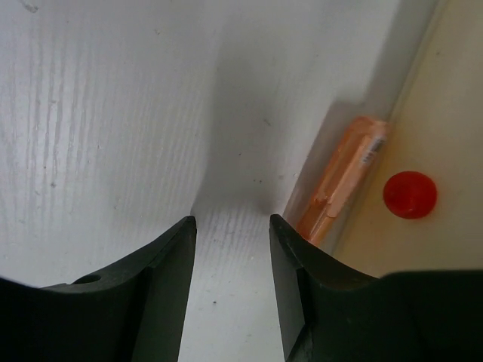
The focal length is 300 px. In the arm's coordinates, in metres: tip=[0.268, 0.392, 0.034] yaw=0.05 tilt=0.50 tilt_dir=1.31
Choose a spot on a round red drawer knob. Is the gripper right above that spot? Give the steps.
Round red drawer knob: pixel (410, 194)
Where the gripper would land: (231, 215)
Error right in the picture ≈ 0.065 m
Error up in the picture ≈ 0.027 m
Picture right, in the arm's axes = (cos(yaw), sin(yaw)) = (cos(0.05), sin(0.05)) = (0.999, 0.050)
Picture up, in the arm's axes = (-sin(yaw), cos(yaw)) = (-0.050, 0.999)
Move = error right · picture right + error up · picture up = 0.065 · (0.999, 0.050) + 0.027 · (-0.050, 0.999) = (0.064, 0.030) m
Target = tip + move = (0.268, 0.392) + (0.064, 0.030) = (0.332, 0.422) m
Length of the move = √(0.064² + 0.030²) = 0.071 m
Lined up (within 0.02 m)? 0.071 ≥ 0.02, so no
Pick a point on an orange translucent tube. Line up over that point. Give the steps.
Orange translucent tube: pixel (364, 137)
Where the gripper would land: (231, 215)
Error right in the picture ≈ 0.058 m
Error up in the picture ≈ 0.043 m
Picture right, in the arm's axes = (cos(yaw), sin(yaw)) = (cos(0.05), sin(0.05)) = (0.999, 0.050)
Picture up, in the arm's axes = (-sin(yaw), cos(yaw)) = (-0.050, 0.999)
Move = error right · picture right + error up · picture up = 0.058 · (0.999, 0.050) + 0.043 · (-0.050, 0.999) = (0.056, 0.046) m
Target = tip + move = (0.268, 0.392) + (0.056, 0.046) = (0.324, 0.438) m
Length of the move = √(0.056² + 0.046²) = 0.072 m
Lined up to begin with (within 0.02 m)? 0.072 ≥ 0.02, so no
